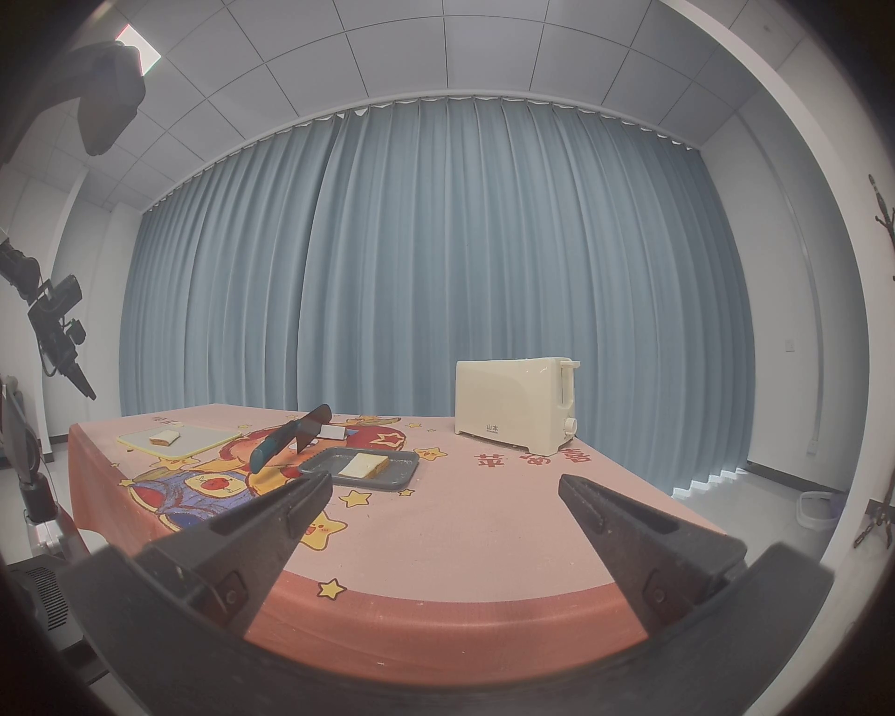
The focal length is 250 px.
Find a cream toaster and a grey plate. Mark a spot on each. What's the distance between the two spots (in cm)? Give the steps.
Cream toaster: at (520, 403), depth: about 39.8 cm
Grey plate: at (396, 476), depth: about 29.8 cm
Gap across the image: about 20.3 cm
Depth gap = 39.8 - 29.8 = 10.0 cm
Total distance = sqrt(gap across the image^2 + depth gap^2) = sqrt(20.3^2 + 10.0^2) = 22.6 cm
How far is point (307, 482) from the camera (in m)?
0.082
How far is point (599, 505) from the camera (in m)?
0.073
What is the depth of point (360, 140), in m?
1.249
